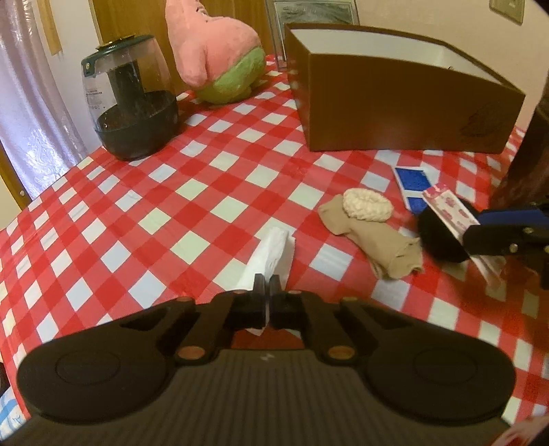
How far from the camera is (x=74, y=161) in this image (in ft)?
3.178

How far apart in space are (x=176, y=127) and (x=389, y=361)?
0.368 m

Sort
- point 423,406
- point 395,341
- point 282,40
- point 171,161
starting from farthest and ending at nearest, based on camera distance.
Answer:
1. point 282,40
2. point 171,161
3. point 395,341
4. point 423,406

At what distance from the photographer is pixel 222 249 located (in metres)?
0.215

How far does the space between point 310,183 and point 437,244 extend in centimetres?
13.9

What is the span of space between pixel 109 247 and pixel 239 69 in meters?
0.300

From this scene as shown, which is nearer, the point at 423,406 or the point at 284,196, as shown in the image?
the point at 423,406

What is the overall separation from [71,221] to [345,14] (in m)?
0.640

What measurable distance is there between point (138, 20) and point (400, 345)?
0.495 m

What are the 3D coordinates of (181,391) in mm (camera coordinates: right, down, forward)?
(-19, 38, 45)

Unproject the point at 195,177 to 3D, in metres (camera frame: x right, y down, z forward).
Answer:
(-0.080, -0.045, 0.279)

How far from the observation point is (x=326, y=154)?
285 mm

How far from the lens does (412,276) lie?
7.26 inches

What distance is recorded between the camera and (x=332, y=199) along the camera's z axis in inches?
8.76

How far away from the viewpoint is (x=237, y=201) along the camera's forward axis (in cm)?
25.1

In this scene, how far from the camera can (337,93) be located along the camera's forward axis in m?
0.229

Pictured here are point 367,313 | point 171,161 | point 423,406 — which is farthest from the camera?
point 171,161

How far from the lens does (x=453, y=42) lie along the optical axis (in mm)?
344

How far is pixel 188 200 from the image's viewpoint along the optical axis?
0.843 ft

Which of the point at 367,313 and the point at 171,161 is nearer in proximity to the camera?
the point at 367,313

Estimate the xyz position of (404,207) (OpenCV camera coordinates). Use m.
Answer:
(0.136, -0.010, 0.228)

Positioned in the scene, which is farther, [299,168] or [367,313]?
[299,168]

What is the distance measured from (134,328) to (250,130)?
0.300 meters
